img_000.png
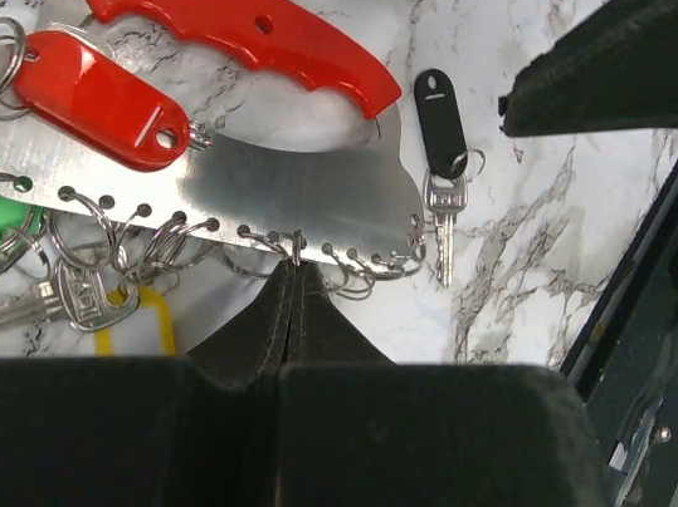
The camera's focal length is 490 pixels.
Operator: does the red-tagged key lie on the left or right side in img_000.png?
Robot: left
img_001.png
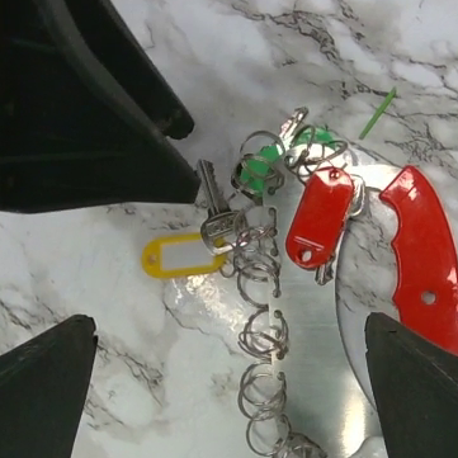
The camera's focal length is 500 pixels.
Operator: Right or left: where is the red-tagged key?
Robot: right
